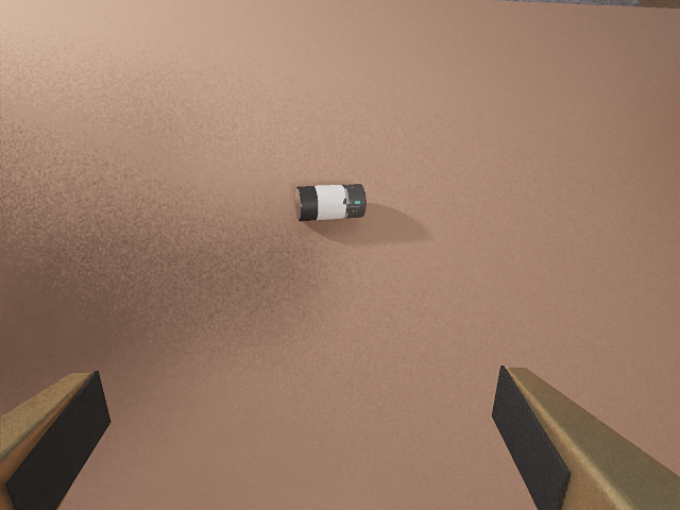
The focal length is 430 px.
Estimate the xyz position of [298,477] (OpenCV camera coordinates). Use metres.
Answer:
(-0.025, 0.133, 0.258)

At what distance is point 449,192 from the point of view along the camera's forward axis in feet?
1.225

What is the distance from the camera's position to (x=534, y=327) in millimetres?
334

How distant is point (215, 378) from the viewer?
27.2cm

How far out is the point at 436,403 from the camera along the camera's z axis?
294 mm

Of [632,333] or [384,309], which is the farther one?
[632,333]

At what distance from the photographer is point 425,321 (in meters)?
0.318

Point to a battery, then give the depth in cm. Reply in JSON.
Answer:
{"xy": [329, 202], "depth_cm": 31.5}

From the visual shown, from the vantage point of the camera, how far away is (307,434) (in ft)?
0.883

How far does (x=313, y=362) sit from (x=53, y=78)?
0.302 m

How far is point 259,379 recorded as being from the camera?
0.908 ft

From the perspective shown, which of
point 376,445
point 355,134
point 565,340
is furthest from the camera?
point 355,134

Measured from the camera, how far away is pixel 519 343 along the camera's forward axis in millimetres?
326

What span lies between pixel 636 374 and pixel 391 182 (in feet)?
0.805

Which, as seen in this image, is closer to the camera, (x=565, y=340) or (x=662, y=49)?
(x=565, y=340)

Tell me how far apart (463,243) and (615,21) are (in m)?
0.423

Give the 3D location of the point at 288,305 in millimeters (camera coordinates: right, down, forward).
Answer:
(-36, 35, 301)

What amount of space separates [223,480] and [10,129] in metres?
0.290
